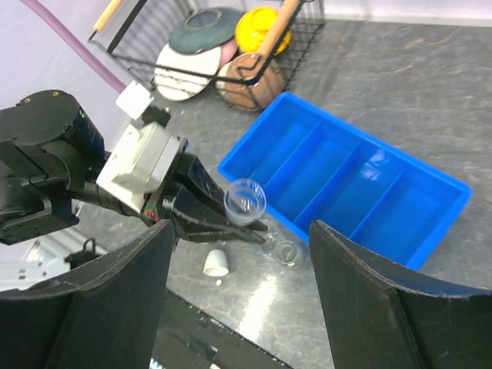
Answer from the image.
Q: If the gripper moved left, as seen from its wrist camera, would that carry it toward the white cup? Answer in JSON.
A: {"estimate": "yes"}
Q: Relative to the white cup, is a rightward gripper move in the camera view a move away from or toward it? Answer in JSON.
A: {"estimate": "away from"}
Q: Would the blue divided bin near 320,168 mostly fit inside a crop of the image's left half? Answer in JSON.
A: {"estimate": "no"}
